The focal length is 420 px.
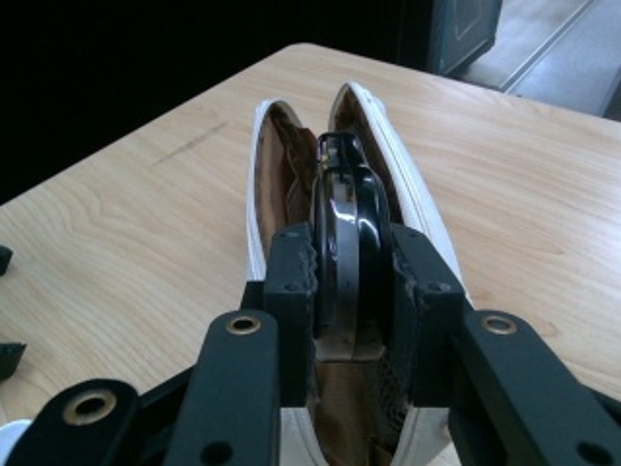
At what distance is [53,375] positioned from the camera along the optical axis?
253 millimetres

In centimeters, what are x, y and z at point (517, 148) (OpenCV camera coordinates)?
(18.0, -7.3, 36.4)

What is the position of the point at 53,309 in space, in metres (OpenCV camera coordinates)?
(-0.176, 0.053, 0.288)

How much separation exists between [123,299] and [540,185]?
0.322 meters

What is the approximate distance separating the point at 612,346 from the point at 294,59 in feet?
1.475

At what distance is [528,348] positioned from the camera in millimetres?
66

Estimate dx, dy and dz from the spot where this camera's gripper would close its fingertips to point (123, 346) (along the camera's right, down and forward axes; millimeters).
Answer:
(-126, 64, 150)

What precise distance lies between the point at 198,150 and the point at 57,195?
0.132 metres

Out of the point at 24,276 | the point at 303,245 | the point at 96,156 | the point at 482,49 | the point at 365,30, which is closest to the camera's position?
the point at 303,245

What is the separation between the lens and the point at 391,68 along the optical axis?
490mm

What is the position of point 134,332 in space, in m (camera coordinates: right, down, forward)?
(-0.112, 0.064, 0.268)

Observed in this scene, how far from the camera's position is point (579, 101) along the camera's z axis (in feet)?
5.080

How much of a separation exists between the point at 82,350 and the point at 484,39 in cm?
187.6

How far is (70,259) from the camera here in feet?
1.048

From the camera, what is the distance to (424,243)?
0.093 m

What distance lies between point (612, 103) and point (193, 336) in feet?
5.447

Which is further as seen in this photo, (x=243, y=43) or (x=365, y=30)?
(x=365, y=30)

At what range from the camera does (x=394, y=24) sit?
4.161 ft

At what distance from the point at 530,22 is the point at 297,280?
8.231 ft

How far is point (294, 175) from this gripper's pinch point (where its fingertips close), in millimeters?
177

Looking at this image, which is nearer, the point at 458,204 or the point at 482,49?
the point at 458,204

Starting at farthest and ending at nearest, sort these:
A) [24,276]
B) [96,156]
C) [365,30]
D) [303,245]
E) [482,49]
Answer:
[482,49] > [365,30] > [96,156] > [24,276] > [303,245]

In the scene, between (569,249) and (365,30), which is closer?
(569,249)

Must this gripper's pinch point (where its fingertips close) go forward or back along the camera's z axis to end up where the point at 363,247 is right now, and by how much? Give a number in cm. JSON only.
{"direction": "back", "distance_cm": 2.3}

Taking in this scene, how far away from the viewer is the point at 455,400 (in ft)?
0.248

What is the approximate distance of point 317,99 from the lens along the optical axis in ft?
1.483

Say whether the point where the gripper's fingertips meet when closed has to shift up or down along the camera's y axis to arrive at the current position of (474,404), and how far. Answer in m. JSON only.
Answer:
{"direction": "down", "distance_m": 0.022}
